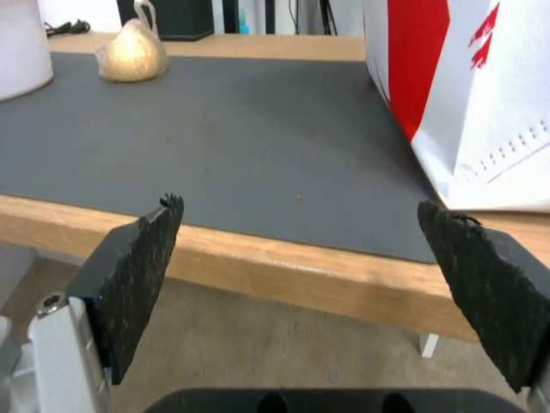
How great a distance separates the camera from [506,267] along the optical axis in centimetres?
8.0

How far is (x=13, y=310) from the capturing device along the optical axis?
3.896 ft

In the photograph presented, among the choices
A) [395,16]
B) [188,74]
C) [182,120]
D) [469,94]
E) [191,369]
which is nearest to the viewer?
[469,94]

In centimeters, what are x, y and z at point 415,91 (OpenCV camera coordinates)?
(10.0, -6.2, 19.7)

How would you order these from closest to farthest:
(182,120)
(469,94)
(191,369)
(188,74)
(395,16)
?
1. (469,94)
2. (395,16)
3. (182,120)
4. (188,74)
5. (191,369)

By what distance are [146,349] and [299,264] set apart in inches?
41.84

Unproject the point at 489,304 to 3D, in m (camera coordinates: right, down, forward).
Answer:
(0.067, 0.023, 0.086)

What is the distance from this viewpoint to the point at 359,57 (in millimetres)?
526

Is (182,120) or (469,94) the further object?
(182,120)

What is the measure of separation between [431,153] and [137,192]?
227mm

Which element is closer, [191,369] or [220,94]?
[220,94]

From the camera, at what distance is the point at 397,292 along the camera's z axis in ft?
0.524

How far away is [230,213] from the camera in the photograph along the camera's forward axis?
207 millimetres

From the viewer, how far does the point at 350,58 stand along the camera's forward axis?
1.683ft

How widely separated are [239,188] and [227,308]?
0.980 meters

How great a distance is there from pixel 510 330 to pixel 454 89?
0.127 meters

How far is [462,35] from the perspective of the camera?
0.157 metres

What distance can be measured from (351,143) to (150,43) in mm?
341

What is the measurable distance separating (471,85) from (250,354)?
995 millimetres

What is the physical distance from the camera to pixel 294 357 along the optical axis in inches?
39.51

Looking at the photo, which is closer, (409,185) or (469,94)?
(469,94)

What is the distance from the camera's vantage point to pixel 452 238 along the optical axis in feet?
0.338

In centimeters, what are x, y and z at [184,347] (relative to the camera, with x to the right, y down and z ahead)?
(-34.0, 39.6, 104.0)
